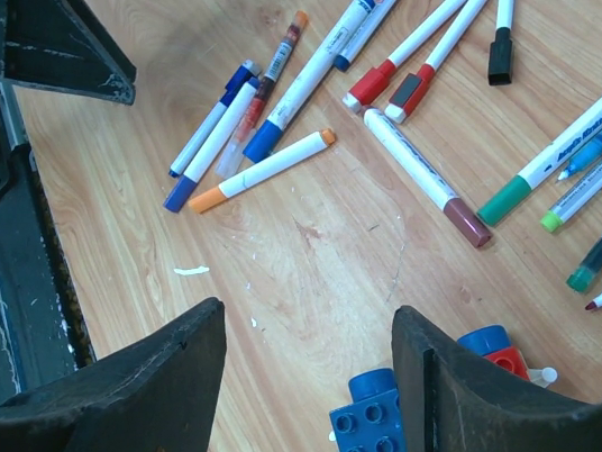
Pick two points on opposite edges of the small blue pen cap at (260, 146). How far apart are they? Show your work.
Actual size ≈ 3.1 cm
Endpoints: (250, 160), (276, 126)
Size in the image = √((276 - 250)² + (160 - 126)²) = 43 px
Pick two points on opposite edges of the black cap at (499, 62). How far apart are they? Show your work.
Actual size ≈ 3.5 cm
Endpoints: (499, 28), (499, 84)
Size in the image = 84 - 28 = 56 px
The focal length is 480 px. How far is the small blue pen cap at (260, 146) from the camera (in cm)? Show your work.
Distance from the camera = focal length × actual size / size in the image = 480 × 3.1 / 43 = 34.6 cm
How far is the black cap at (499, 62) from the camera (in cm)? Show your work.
Distance from the camera = focal length × actual size / size in the image = 480 × 3.5 / 56 = 30.0 cm
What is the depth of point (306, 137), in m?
0.348
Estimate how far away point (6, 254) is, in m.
0.466
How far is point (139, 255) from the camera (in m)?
0.391
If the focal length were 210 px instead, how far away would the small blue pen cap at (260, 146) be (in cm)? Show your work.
Distance from the camera = focal length × actual size / size in the image = 210 × 3.1 / 43 = 15.1 cm
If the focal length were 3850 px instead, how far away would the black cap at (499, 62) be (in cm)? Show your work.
Distance from the camera = focal length × actual size / size in the image = 3850 × 3.5 / 56 = 240.6 cm
